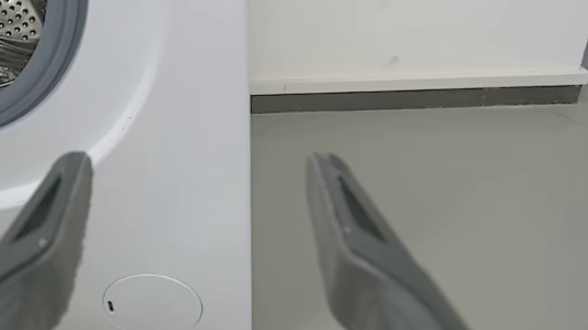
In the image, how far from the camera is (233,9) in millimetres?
420

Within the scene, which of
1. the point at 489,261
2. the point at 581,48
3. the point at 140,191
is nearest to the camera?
the point at 140,191

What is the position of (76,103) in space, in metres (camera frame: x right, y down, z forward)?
(-0.199, -0.057, 0.475)

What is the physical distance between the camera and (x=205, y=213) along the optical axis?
53.7cm

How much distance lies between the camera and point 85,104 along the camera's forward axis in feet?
1.559

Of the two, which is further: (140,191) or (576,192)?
(576,192)

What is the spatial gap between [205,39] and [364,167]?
616mm

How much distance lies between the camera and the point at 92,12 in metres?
0.430

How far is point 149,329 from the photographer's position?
2.084 ft

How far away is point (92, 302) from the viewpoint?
0.598 metres

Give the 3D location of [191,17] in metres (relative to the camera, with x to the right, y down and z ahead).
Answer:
(-0.081, -0.117, 0.420)

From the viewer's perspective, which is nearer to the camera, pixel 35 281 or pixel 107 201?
pixel 35 281

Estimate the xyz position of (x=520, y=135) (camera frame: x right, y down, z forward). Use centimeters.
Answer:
(41.0, -5.8, 110.9)

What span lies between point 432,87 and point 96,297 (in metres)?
0.792

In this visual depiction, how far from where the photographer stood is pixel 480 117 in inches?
45.42

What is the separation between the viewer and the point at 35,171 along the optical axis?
51.2 cm

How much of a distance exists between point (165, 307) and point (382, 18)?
69.5cm

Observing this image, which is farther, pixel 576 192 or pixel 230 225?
pixel 576 192

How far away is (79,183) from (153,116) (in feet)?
1.249

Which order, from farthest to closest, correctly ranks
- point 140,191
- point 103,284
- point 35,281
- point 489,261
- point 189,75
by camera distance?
point 489,261, point 103,284, point 140,191, point 189,75, point 35,281

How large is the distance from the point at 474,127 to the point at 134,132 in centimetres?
80.9

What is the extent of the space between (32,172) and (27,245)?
1.579ft

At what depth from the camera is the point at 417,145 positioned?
1.068 meters
